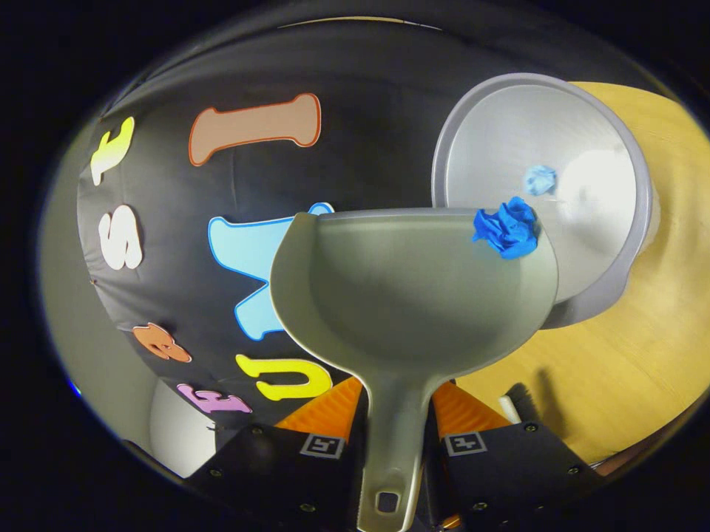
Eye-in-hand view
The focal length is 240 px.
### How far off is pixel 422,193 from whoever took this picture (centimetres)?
The depth is 52.5 centimetres.

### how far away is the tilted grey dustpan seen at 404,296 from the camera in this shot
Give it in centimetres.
Close to 16.3 centimetres.

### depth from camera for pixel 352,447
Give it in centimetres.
About 6.7 centimetres.

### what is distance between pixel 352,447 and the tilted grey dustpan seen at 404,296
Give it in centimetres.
It's about 11.8 centimetres.

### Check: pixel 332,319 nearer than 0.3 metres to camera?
Yes

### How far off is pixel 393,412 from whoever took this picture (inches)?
Pixel 393,412 sits about 3.6 inches away.

